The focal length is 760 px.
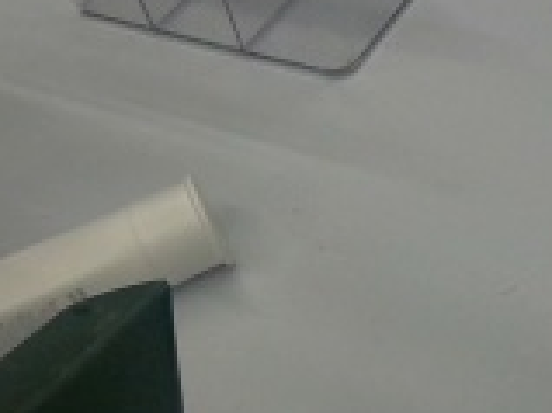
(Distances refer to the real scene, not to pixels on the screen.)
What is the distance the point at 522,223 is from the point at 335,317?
5.8 centimetres

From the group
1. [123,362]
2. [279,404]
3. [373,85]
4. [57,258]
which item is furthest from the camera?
[373,85]

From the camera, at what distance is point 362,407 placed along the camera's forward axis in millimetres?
177

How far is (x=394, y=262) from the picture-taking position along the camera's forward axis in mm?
204

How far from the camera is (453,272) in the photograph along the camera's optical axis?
0.196 m

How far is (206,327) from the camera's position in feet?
0.676

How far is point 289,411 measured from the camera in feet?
0.599

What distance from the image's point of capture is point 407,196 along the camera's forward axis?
0.717 ft

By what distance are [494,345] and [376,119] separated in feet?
0.304

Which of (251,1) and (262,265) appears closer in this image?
(262,265)

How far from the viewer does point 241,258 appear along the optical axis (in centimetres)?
21.9

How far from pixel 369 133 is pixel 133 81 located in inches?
3.72

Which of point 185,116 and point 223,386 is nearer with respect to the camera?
point 223,386

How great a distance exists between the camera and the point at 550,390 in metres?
0.166

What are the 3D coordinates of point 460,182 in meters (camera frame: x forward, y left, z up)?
(0.217, -0.054, 0.007)

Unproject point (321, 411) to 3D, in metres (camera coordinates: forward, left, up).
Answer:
(0.180, -0.011, -0.049)

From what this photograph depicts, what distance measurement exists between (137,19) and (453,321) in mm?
182

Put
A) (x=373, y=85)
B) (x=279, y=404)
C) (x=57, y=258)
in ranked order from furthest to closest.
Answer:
(x=373, y=85) > (x=57, y=258) > (x=279, y=404)

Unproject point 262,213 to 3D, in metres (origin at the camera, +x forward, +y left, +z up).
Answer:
(0.229, 0.003, -0.002)

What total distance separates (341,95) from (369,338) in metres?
0.097

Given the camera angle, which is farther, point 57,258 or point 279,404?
point 57,258

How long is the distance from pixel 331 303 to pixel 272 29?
0.106 metres

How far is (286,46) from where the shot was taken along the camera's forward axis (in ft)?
0.869
